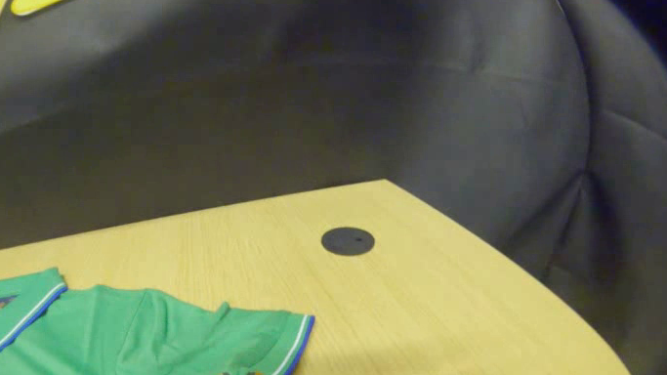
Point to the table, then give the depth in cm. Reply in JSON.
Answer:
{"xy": [456, 337], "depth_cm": 19.2}

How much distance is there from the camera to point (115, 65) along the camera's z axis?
0.805 ft

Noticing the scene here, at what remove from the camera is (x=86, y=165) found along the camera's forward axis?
10.91 inches

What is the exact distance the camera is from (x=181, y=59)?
0.903ft

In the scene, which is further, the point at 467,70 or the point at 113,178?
the point at 467,70

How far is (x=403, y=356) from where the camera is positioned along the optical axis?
176 millimetres

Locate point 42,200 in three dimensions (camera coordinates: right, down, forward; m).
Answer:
(-0.356, 0.000, 0.264)

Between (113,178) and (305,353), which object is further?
(113,178)

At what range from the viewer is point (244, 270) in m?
0.262

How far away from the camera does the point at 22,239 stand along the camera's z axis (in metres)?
0.267

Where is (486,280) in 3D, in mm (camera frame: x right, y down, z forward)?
(149, 86, 253)

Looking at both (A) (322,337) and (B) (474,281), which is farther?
(B) (474,281)

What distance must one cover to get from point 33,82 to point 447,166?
55.0 cm

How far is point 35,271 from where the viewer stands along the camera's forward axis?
0.223m

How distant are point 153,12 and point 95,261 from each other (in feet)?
1.053

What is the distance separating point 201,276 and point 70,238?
232mm

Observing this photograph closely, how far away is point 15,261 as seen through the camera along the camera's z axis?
234mm

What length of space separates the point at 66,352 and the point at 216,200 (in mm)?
276
